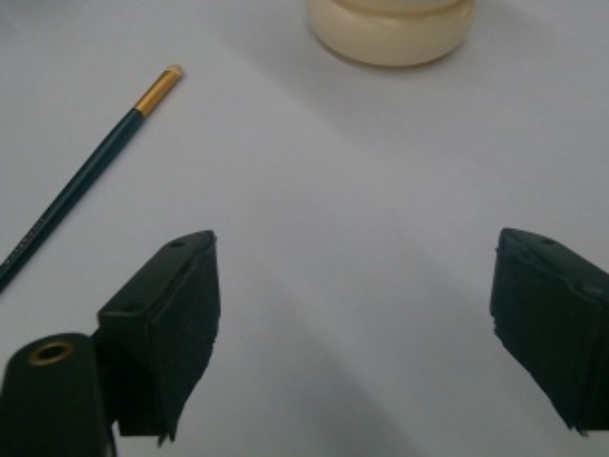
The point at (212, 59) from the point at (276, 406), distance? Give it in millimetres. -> Straight-line distance, the point at (212, 59) to the point at (276, 406): 197 mm.
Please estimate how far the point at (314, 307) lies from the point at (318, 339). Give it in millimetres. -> The direct distance between the point at (314, 307) and the point at (318, 339) works out to 13 mm.
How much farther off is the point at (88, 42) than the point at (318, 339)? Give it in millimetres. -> The point at (88, 42) is farther from the camera than the point at (318, 339) by 105 mm.
